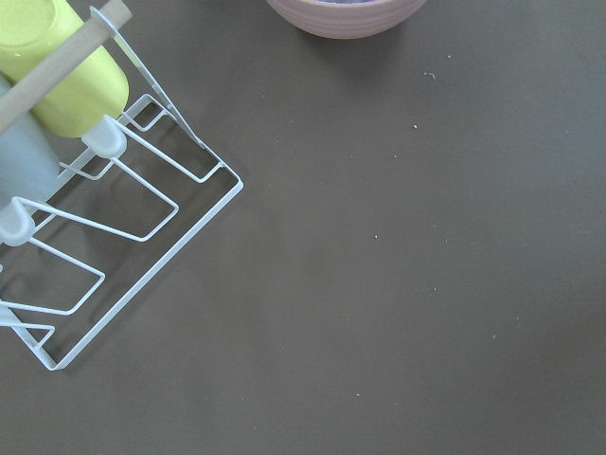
Prompt: Where along the depth axis is the spot at pixel (x=466, y=220), counting from the camera, in centimeters? A rough figure will do. Leave out the unit.
Response: 39

Prompt: quick q: the spot at pixel (x=471, y=51) under 80 cm from the cam?
Response: Yes

Prompt: Is the spot at pixel (x=28, y=27) nearer to the point the photo was taken from than the spot at pixel (x=455, y=77)?
Response: Yes

Prompt: What's the length of the vector from the spot at pixel (x=471, y=51) to the spot at pixel (x=466, y=220), in centimeters? A rough figure will do. Leave out the unit.
Response: 17

